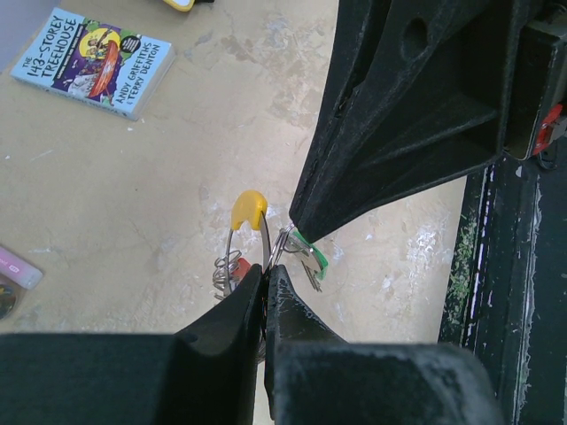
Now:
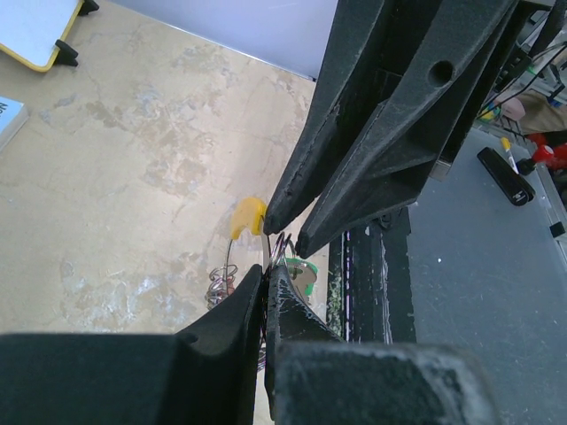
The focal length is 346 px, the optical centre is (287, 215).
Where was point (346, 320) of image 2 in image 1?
[477, 271]
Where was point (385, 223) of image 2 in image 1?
[547, 163]
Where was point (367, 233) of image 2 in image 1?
[518, 174]
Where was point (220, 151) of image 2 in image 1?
hidden
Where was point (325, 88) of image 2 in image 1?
moved
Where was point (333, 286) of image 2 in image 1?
[465, 232]
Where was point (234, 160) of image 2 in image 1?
hidden
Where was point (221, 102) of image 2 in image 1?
hidden
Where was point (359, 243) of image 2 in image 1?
[505, 186]
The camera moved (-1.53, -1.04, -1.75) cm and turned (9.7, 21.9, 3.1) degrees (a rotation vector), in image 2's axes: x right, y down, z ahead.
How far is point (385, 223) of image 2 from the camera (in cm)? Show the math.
In image 1: (547, 163)
Lens distortion: small
With the camera's turn undone = (547, 163) rotated by (-9.7, -21.9, -3.1) degrees = (377, 218)
Disparity in x = 377 − 385 = -8 px, too small to triangulate
Estimated depth ≈ 60.2 cm
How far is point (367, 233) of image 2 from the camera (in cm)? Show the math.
In image 1: (518, 174)
Lens distortion: small
With the camera's turn undone = (518, 174) rotated by (-9.7, -21.9, -3.1) degrees = (358, 228)
Disparity in x = 358 − 367 = -9 px, too small to triangulate
Estimated depth ≈ 57.9 cm
